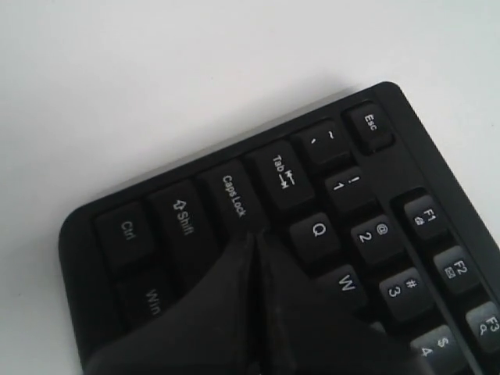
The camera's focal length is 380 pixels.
Left of the end effector or right of it, where's the keyboard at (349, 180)? Answer: right
How much approach distance remains between the fingertips and the keyboard? Answer: approx. 2.5 cm
